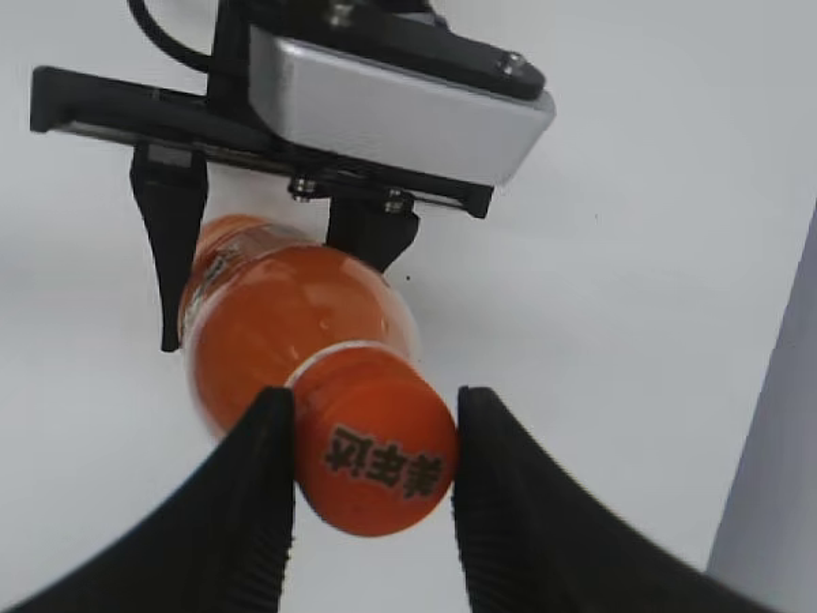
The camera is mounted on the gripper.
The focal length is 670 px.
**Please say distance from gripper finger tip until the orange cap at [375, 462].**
0.3 in.

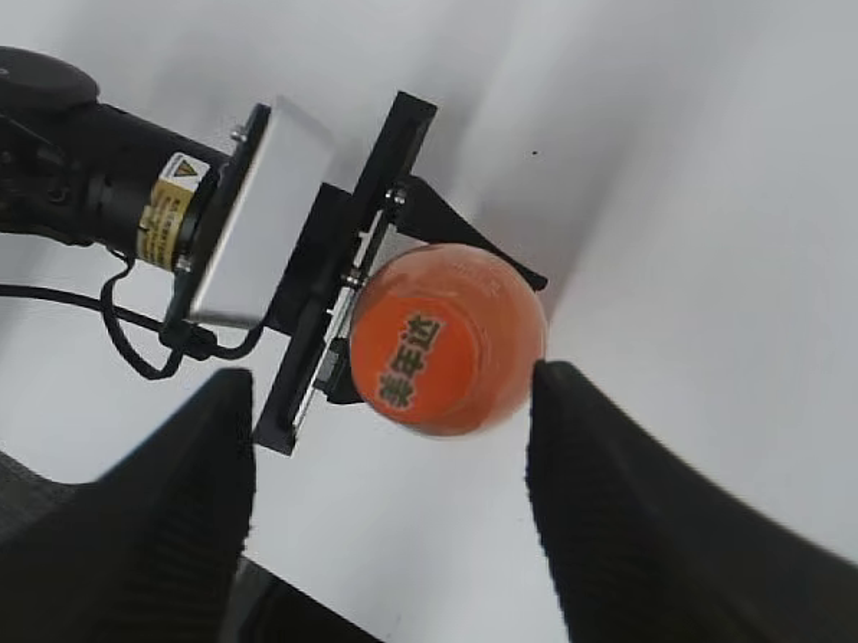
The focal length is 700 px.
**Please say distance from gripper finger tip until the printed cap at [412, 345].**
1.5 in.

